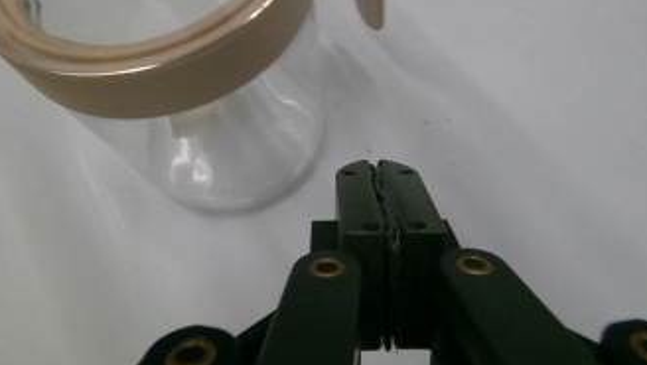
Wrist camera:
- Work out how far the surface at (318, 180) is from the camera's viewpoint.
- 6.7 in.
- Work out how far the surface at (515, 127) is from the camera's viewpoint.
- 6.9 in.
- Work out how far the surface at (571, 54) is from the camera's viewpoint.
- 7.3 in.
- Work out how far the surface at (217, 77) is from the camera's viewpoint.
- 3.5 in.
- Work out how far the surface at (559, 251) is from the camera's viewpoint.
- 6.1 in.
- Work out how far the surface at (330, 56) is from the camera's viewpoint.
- 7.6 in.
